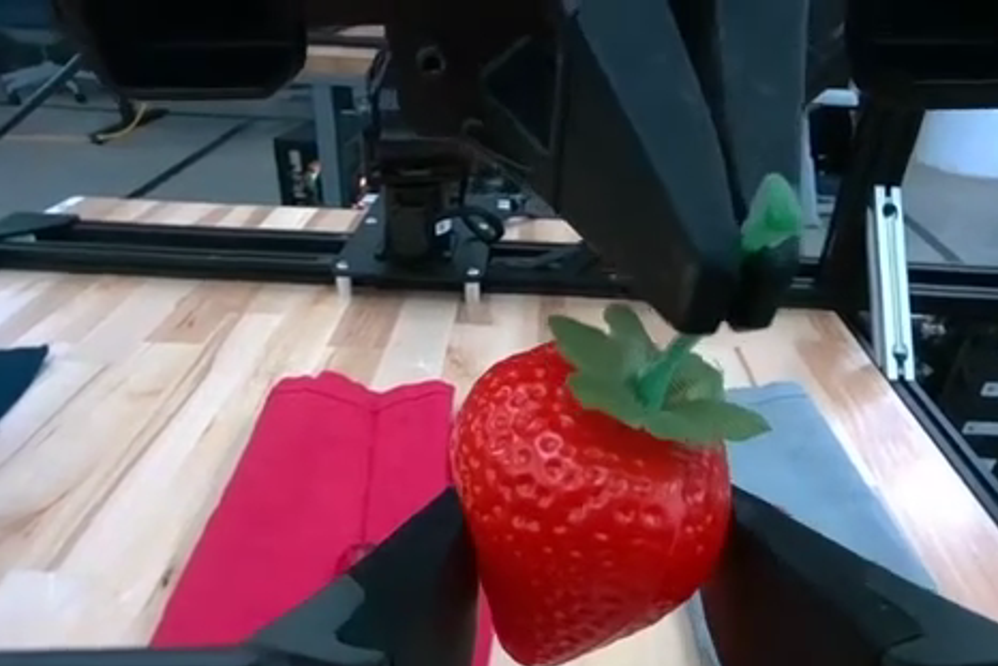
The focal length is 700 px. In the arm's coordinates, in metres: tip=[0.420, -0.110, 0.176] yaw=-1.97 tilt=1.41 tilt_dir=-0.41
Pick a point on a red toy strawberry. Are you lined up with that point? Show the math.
Red toy strawberry: pixel (583, 515)
Where the gripper would land if lowered straight down: (585, 512)
Offset right in the picture ~ -0.004 m
Offset up in the picture ~ -0.021 m
Picture right, in the arm's axes = (cos(yaw), sin(yaw)) = (cos(-1.97), sin(-1.97)) = (-0.389, -0.921)
Picture up, in the arm's axes = (-sin(yaw), cos(yaw)) = (0.921, -0.389)
Move = offset right * picture right + offset up * picture up = -0.004 * (-0.389, -0.921) + (-0.021) * (0.921, -0.389) = (-0.018, 0.012) m
Goal = tip + move = (0.420, -0.110) + (-0.018, 0.012) = (0.402, -0.098) m
Distance to move = sqrt((-0.018)**2 + 0.012**2) = 0.022 m
Lined up (within 0.02 m)? 0.022 >= 0.02, so no
